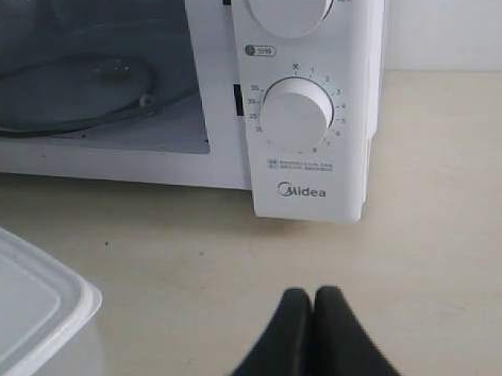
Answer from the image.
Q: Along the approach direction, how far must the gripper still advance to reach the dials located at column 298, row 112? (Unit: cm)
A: 21.3 cm.
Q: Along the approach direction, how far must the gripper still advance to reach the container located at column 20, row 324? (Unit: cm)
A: 13.4 cm.
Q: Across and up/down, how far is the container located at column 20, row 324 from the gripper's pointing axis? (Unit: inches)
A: Left 6.0 in, then down 3.7 in.
